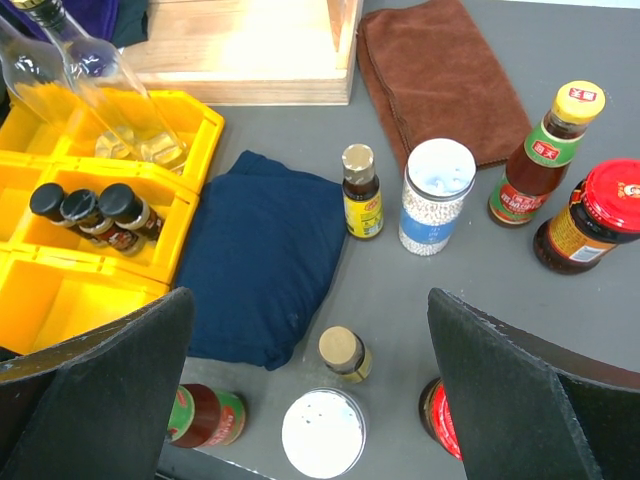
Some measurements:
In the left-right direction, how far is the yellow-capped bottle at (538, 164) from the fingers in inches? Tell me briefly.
Best guess: 7.8 in right.
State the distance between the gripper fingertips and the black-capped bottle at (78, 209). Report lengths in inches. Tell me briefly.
I estimate 14.9 in.
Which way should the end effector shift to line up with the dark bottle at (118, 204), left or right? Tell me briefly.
Easy: left.
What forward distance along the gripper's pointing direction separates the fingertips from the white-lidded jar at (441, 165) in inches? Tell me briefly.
Estimated 7.2 in.
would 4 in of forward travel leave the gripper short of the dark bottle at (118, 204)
Yes
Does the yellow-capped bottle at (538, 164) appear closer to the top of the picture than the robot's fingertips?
Yes.
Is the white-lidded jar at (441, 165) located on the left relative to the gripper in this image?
No
